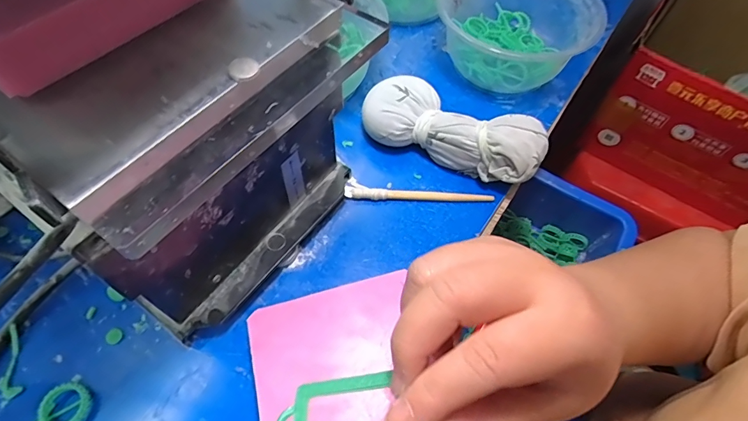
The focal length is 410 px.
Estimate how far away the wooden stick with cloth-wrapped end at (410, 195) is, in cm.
30.8
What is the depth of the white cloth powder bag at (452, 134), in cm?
31.6
